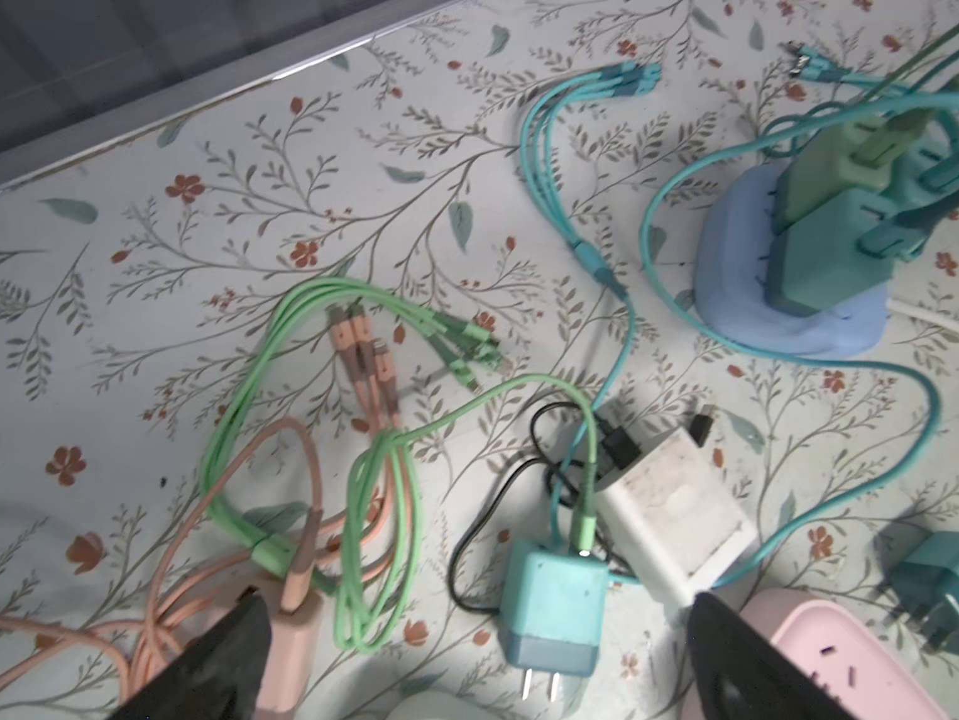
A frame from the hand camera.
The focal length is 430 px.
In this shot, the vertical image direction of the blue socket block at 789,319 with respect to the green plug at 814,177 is down.
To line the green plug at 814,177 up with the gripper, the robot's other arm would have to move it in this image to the left.
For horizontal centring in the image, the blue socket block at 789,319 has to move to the left.
